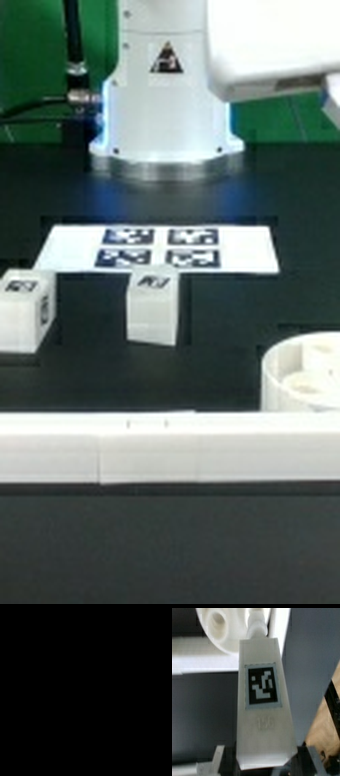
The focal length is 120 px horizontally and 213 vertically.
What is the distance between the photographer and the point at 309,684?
0.300 meters

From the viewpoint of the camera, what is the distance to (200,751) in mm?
384

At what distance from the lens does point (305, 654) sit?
25.6 centimetres

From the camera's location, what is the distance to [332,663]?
27.9 centimetres

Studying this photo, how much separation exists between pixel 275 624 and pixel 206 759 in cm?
36.8

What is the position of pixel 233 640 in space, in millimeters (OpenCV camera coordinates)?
(-40, -48, 204)

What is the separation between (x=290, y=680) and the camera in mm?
286

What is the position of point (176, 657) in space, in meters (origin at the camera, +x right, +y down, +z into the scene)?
(-0.130, -0.030, 0.191)

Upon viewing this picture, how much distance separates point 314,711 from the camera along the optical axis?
0.362 m

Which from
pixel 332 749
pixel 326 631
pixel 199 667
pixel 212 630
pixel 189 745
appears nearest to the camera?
pixel 212 630

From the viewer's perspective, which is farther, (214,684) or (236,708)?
(236,708)

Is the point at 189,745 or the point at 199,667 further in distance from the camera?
the point at 189,745

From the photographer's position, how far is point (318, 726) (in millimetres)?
1855

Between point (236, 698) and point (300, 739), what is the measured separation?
26.7 cm

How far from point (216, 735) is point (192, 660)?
0.193 meters

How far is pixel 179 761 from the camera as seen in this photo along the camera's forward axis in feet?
1.296

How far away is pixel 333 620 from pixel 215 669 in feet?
0.741

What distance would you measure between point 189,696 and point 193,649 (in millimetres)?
96

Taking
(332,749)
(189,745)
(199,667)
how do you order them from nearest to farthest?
(199,667)
(189,745)
(332,749)

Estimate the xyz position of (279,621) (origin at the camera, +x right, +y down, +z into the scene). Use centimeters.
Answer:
(3.3, -5.8, 17.7)

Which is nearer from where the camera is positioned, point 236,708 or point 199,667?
point 199,667

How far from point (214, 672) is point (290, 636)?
158 millimetres

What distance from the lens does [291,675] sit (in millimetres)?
279
